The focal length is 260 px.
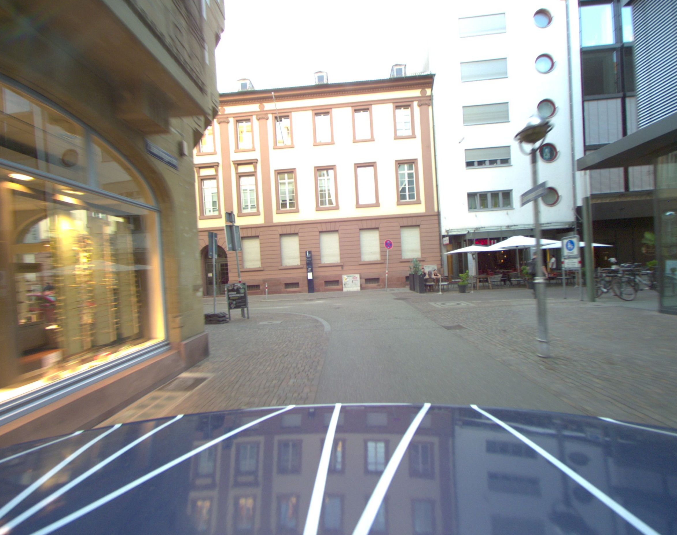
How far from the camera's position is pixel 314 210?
58.5 feet

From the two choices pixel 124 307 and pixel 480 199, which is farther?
pixel 480 199

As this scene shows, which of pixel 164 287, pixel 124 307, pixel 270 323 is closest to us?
pixel 124 307

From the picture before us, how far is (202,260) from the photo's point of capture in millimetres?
18530

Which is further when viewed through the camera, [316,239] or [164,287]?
[316,239]

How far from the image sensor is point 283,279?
1786cm

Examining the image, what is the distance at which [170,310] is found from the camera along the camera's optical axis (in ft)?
13.3

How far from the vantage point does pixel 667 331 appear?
5.28m

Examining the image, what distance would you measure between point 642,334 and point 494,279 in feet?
29.8

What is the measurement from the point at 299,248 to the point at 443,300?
10.1 metres

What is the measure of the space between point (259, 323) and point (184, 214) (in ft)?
16.6

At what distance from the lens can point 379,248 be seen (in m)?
17.8

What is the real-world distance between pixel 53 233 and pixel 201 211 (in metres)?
16.8

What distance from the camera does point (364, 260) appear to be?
1787cm

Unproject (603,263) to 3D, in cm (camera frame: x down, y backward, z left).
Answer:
(-23, -1780, -1786)

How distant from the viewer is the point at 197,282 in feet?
15.6

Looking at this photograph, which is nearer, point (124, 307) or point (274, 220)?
point (124, 307)

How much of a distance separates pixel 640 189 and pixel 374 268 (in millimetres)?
17743

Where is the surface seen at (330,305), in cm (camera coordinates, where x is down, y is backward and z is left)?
(177, -1234, 40)

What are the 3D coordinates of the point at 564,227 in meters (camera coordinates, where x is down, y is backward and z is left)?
(-2.57, -16.99, -14.52)

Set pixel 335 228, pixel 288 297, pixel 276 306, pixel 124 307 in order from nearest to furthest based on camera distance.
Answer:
pixel 124 307 < pixel 276 306 < pixel 288 297 < pixel 335 228

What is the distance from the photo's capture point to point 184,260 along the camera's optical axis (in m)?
4.43

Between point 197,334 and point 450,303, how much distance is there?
9.52m
